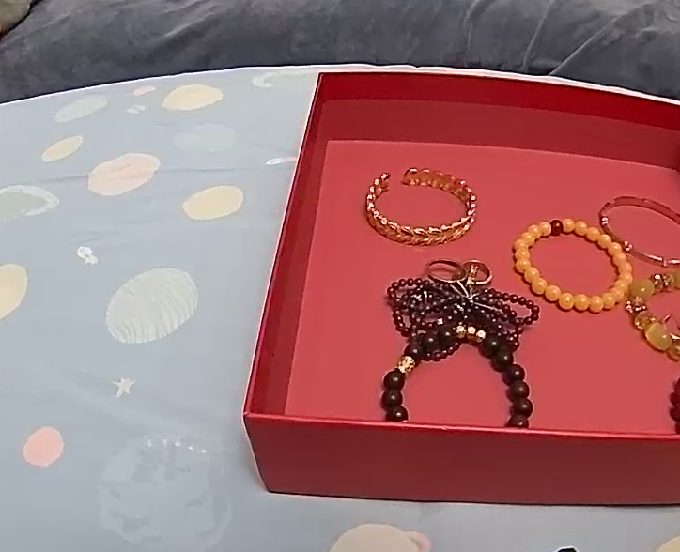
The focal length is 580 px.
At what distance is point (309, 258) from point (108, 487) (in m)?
0.14

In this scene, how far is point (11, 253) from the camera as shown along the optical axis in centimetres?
31.0

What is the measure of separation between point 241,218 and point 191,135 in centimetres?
11.2

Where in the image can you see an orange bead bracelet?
(572, 267)

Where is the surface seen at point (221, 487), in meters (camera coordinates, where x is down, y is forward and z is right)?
(0.077, 0.198, -0.044)

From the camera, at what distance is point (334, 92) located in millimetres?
340

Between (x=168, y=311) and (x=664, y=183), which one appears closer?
(x=168, y=311)

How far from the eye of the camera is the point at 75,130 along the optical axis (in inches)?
16.50

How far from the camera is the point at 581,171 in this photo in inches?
13.28

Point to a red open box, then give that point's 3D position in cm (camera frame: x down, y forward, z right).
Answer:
(556, 468), at (5.8, 16.6, 6.9)

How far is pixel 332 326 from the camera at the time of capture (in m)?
0.25

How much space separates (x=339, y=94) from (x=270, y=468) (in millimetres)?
238

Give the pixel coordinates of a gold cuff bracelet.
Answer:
[422,207]

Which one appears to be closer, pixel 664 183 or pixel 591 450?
pixel 591 450

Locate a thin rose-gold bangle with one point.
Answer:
[650,231]

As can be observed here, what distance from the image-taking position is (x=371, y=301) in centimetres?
26.0

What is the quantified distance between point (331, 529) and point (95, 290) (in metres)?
0.18

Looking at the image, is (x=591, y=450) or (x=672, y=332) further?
(x=672, y=332)

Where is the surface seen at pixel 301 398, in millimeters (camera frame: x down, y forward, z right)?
(48, 222, -15)

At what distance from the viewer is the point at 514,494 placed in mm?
180

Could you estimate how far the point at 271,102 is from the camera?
41.6cm
